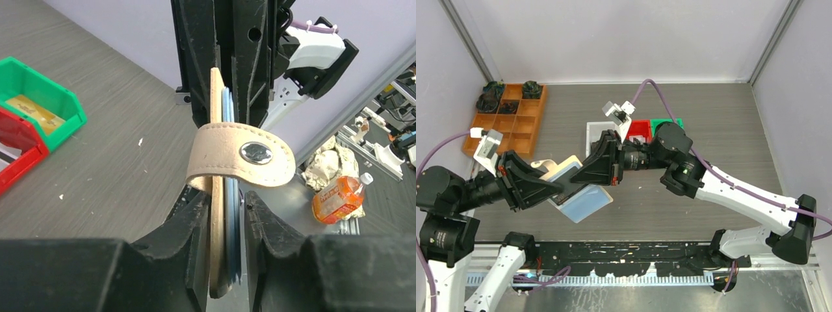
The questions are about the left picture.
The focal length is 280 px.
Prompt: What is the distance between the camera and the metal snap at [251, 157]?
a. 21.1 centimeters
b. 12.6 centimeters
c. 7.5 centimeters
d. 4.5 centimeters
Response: b

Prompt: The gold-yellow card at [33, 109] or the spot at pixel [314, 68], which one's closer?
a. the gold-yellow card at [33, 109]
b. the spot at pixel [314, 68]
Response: b

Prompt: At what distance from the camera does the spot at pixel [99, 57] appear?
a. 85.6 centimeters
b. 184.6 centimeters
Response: a

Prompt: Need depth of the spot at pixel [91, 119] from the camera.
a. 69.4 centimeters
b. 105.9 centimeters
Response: a

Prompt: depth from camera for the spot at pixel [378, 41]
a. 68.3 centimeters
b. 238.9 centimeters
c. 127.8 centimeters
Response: a

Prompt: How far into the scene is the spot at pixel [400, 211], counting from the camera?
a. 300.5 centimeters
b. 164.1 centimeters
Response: a

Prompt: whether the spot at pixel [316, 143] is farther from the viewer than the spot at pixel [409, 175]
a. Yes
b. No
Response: b

